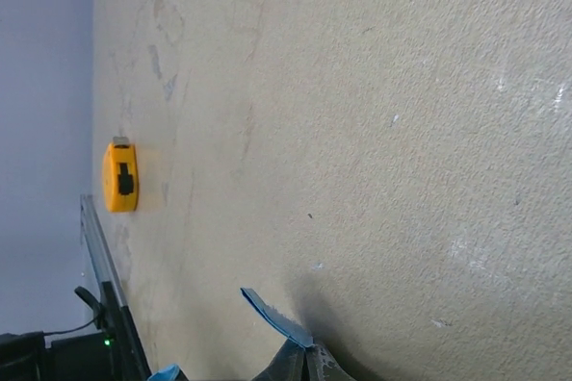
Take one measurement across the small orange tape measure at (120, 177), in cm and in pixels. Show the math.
Physical span: about 6.6 cm
Opposite edges: (120, 137), (120, 212)
Span in the image = 212 - 137 = 75 px
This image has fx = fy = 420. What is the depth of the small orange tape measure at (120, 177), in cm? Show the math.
Depth = focal length * physical span / span in the image = 420 * 6.6 / 75 = 37.0 cm
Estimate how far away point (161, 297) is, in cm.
33.0
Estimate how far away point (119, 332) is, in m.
0.44
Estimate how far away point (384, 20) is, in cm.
11.5
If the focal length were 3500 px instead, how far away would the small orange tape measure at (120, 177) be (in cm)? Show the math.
Depth = focal length * physical span / span in the image = 3500 * 6.6 / 75 = 308.0 cm
